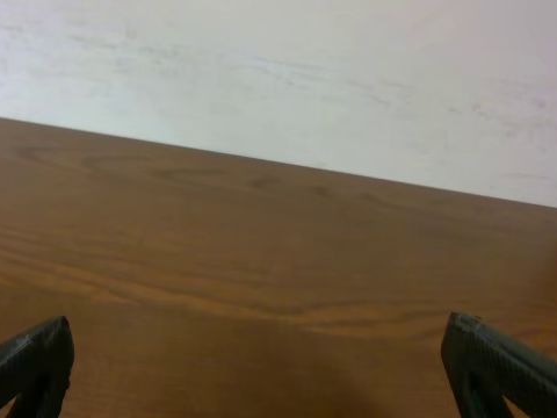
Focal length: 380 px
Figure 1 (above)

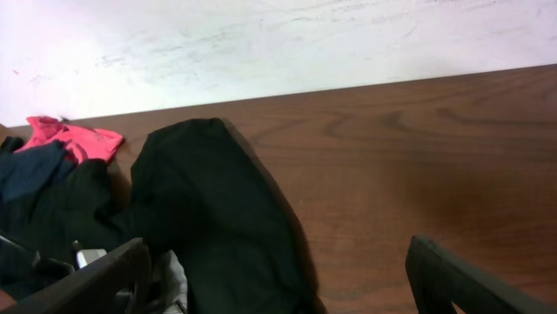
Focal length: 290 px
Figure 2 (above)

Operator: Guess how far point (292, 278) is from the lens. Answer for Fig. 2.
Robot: 0.33 m.
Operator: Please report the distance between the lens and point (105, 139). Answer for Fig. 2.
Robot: 0.64 m.
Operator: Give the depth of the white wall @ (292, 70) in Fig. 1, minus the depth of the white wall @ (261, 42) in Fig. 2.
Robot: 0.10 m.
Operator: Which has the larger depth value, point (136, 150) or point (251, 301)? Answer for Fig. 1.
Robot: Point (136, 150).
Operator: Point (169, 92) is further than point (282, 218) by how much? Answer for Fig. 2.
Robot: 0.21 m.
